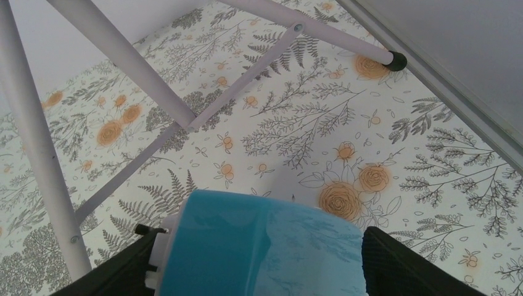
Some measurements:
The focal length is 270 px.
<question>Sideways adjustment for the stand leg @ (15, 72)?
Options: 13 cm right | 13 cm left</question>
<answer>13 cm left</answer>
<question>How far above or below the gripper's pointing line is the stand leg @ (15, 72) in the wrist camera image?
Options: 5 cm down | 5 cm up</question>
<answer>5 cm up</answer>
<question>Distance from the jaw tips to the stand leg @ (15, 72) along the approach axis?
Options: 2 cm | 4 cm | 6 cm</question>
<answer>6 cm</answer>
